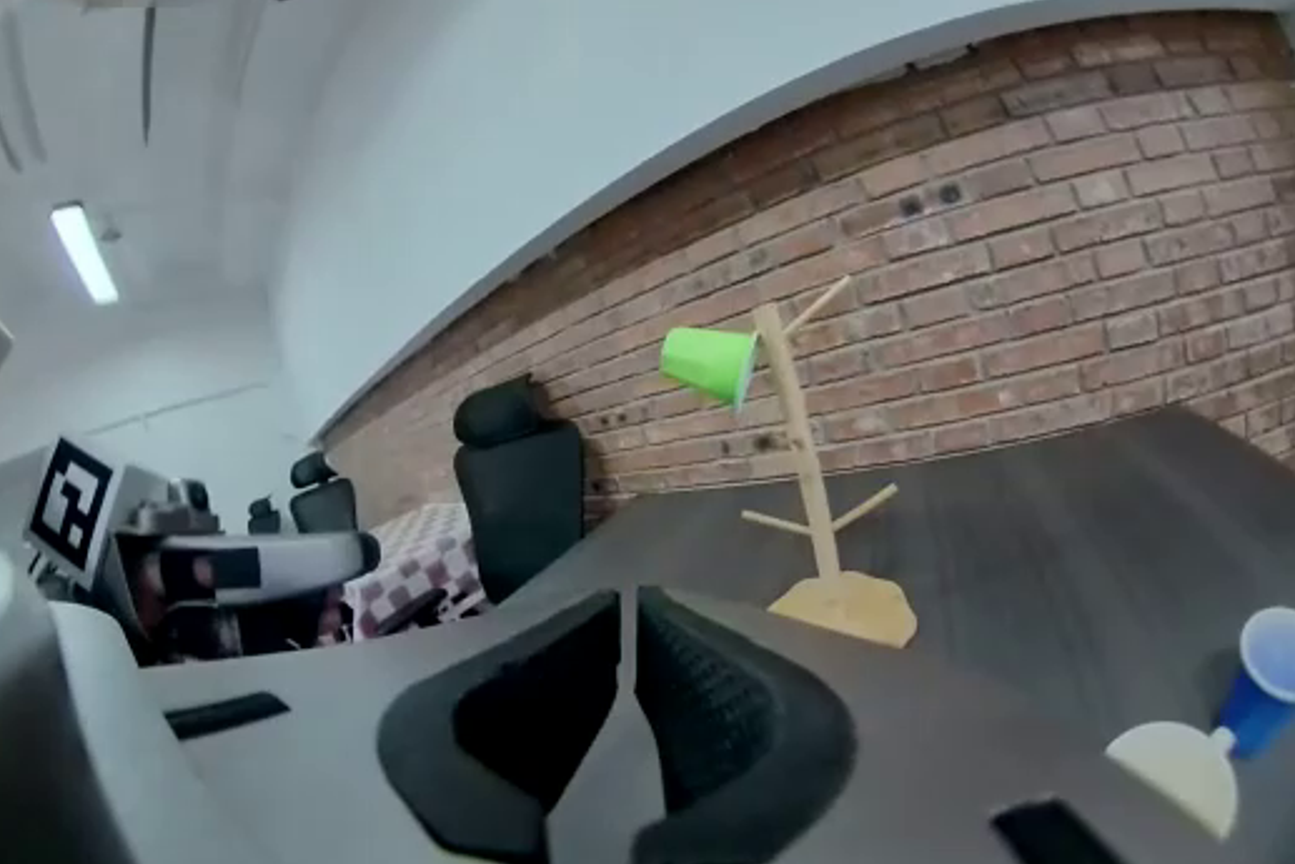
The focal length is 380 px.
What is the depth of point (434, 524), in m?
1.357
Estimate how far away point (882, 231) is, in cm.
56.3
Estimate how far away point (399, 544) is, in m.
1.210
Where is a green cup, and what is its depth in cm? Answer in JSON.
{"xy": [705, 359], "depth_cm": 32.3}
